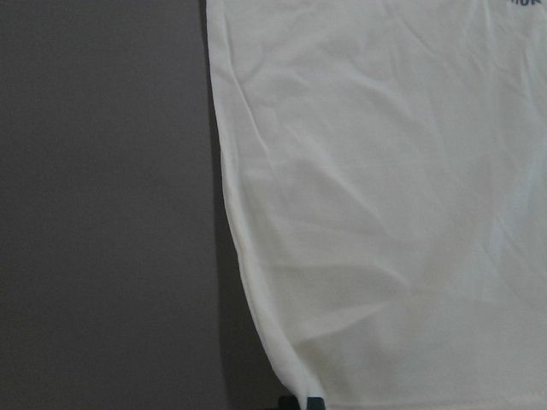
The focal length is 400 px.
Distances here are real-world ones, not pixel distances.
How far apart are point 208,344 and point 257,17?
160 millimetres

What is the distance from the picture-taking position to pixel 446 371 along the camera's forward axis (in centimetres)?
18.8

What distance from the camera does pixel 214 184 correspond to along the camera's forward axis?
0.185m

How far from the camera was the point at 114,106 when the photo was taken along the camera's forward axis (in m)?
0.183

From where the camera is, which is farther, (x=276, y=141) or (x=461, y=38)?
(x=461, y=38)

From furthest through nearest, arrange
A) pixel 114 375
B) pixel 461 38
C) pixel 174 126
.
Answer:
1. pixel 461 38
2. pixel 174 126
3. pixel 114 375

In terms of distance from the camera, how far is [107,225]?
174mm

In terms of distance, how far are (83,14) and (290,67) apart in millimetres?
102

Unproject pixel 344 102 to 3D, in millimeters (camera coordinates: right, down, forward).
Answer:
(36, -54, 203)

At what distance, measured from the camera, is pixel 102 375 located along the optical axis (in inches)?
6.47

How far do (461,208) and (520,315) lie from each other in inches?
2.40

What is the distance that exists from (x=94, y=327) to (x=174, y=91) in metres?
0.112

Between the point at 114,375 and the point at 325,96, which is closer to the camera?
the point at 114,375

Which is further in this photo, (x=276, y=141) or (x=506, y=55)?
(x=506, y=55)

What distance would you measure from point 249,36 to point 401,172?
0.103 m

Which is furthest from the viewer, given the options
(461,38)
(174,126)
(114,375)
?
(461,38)

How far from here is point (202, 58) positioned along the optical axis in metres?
0.195

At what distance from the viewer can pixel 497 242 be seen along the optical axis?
204 mm

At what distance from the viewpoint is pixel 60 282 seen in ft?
0.549

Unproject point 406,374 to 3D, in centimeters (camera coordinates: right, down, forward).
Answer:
(6.2, 7.8, 18.5)

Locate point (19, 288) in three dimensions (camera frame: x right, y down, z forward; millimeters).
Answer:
(-106, 34, 164)

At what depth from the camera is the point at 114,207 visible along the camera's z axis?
0.176 metres

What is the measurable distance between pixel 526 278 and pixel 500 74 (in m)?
0.112
